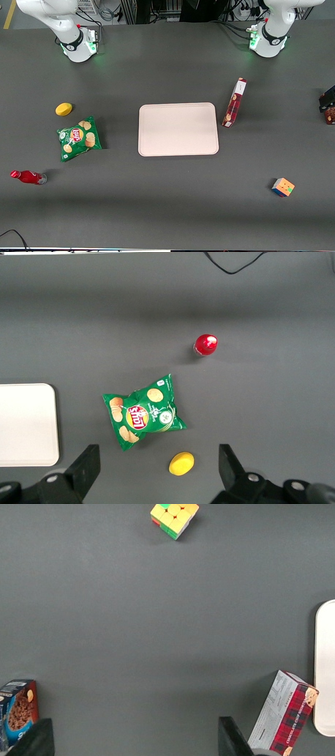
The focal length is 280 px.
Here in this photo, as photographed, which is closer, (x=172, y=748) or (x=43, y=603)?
(x=43, y=603)

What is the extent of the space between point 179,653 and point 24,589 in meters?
0.315

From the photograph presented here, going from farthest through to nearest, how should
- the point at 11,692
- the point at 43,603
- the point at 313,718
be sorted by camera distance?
the point at 313,718 > the point at 43,603 > the point at 11,692

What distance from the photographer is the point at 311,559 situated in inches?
20.77

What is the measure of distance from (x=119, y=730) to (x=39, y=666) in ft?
0.659

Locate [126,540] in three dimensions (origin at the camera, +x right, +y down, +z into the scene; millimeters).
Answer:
(-76, -163, 512)

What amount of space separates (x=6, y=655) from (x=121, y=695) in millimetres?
235

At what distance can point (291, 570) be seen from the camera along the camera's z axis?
529 millimetres

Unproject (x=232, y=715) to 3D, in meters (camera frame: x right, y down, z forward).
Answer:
(0.126, 0.167, 0.563)

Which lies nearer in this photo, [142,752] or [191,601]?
[191,601]

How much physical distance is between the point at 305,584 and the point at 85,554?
1.343 feet

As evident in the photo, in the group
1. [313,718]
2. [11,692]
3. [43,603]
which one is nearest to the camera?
[11,692]

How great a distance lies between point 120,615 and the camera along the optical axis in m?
0.530

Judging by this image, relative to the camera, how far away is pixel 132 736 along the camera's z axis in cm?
56.3

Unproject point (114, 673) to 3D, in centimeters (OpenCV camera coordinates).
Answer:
(-10.3, 8.4, 54.4)

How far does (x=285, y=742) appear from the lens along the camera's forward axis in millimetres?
480

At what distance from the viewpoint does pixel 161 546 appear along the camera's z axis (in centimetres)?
51.6

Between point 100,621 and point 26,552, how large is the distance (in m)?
0.184

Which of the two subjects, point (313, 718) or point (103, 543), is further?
point (313, 718)

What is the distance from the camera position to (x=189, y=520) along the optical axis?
51.0cm

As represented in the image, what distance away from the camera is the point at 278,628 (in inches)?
21.37

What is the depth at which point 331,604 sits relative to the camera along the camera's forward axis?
53.7cm

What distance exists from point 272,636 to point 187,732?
0.247 meters
